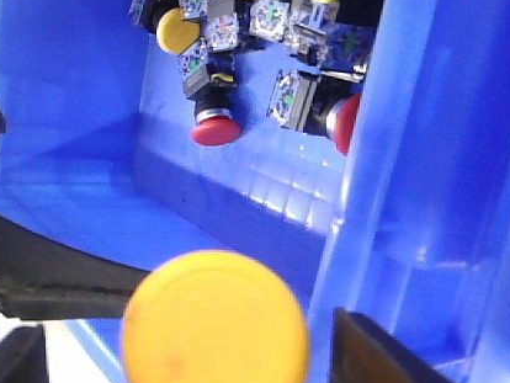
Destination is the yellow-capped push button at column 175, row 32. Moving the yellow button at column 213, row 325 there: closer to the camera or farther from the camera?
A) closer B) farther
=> B
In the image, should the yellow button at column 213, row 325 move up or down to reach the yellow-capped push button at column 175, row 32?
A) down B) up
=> B
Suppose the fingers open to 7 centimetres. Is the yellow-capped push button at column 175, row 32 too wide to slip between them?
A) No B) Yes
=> A
